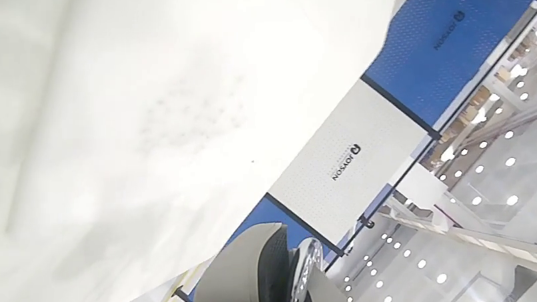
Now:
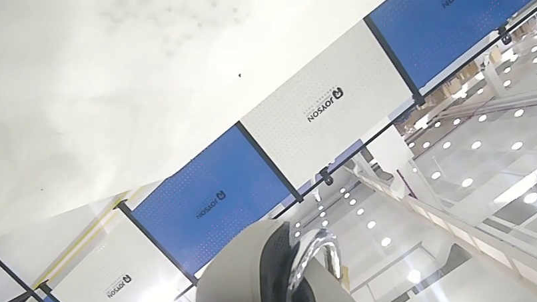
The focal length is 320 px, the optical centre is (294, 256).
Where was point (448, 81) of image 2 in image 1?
[462, 110]
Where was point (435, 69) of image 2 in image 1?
[443, 103]
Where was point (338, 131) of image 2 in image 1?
[364, 181]
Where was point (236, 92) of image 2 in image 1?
[253, 173]
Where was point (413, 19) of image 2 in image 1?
[410, 67]
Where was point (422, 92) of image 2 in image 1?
[435, 128]
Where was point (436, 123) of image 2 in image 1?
[462, 151]
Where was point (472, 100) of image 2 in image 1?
[493, 121]
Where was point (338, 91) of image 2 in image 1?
[355, 147]
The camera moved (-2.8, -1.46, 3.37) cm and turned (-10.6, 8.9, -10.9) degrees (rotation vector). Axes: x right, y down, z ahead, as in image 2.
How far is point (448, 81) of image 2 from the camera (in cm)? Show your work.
Same point in image 1: (462, 110)
Lens distortion: too large to triangulate
Estimated depth: about 289.2 cm
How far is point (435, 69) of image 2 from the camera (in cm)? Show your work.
Same point in image 1: (443, 103)
Lens distortion: too large to triangulate
Estimated depth: about 284.1 cm
